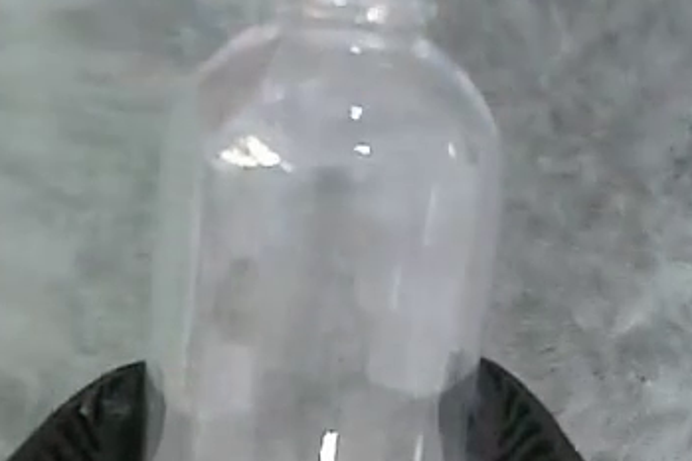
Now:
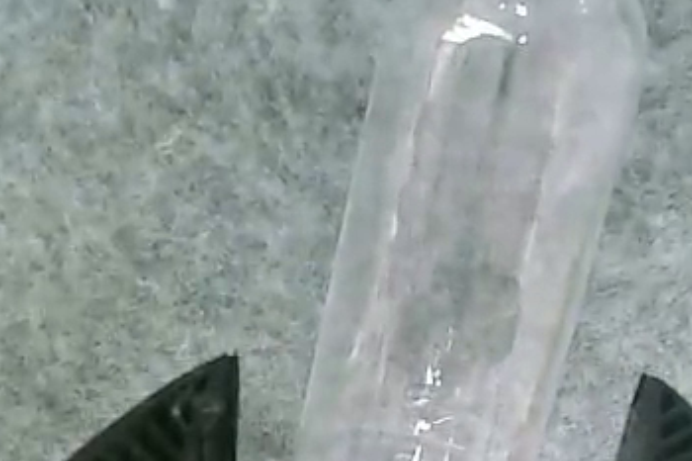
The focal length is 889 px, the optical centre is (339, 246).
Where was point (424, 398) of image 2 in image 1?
out of view
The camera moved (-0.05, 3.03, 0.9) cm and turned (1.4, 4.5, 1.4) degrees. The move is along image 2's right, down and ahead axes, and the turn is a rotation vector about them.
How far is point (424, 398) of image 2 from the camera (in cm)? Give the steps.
In image 1: out of view, so can't triangulate
Depth ≈ 17.9 cm
